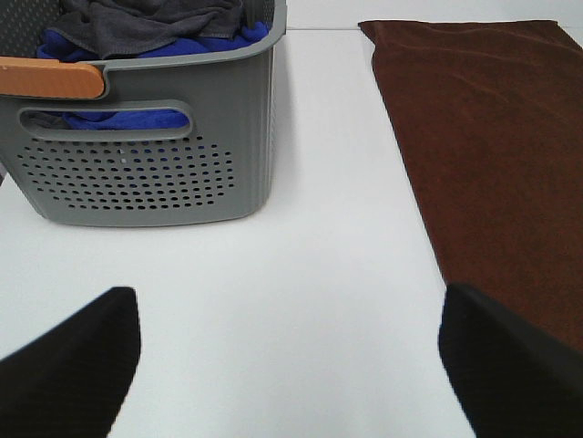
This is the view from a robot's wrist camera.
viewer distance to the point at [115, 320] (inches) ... 4.1
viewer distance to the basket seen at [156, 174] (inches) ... 14.9
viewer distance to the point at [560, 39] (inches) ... 27.4
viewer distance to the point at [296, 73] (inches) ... 24.7
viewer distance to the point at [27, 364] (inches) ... 3.1
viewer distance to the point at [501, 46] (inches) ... 26.8
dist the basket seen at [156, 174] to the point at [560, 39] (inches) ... 25.8
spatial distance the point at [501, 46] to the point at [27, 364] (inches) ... 29.5
